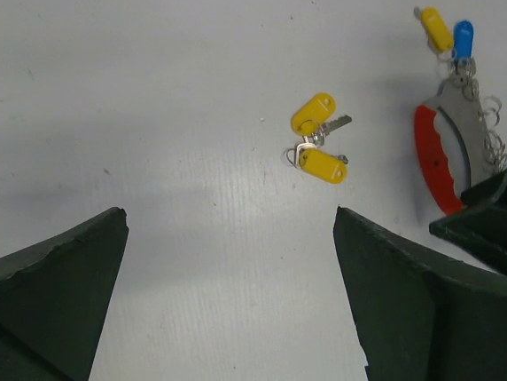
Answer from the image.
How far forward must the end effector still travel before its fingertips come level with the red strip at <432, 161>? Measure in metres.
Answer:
0.149 metres
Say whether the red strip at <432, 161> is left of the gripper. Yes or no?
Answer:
no
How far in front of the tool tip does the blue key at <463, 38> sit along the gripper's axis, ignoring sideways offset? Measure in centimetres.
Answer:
25.4 centimetres
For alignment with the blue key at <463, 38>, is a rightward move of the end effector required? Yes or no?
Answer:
yes
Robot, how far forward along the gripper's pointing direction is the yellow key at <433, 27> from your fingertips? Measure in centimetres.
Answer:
25.4 centimetres
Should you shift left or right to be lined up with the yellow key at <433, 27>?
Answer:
right
